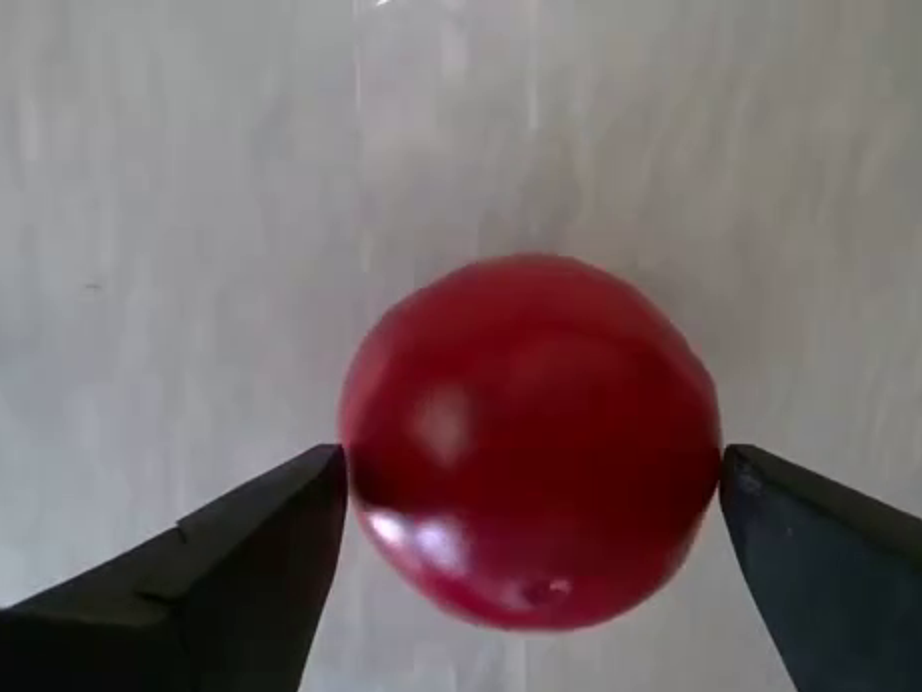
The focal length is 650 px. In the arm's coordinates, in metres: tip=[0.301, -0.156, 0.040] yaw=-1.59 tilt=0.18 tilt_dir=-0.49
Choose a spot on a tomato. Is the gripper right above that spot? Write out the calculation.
Tomato: pixel (529, 407)
Where the gripper would land: (542, 478)
Error right in the picture ≈ -0.003 m
Error up in the picture ≈ 0.015 m
Picture right, in the arm's axes = (cos(yaw), sin(yaw)) = (cos(-1.59), sin(-1.59)) = (-0.019, -1.000)
Picture up, in the arm's axes = (-sin(yaw), cos(yaw)) = (1.000, -0.019)
Move = error right · picture right + error up · picture up = -0.003 · (-0.019, -1.000) + 0.015 · (1.000, -0.019) = (0.015, 0.003) m
Target = tip + move = (0.301, -0.156) + (0.015, 0.003) = (0.316, -0.153) m
Distance to move = √(0.015² + 0.003²) = 0.015 m
Lined up (within 0.02 m)? 0.015 < 0.02, so yes
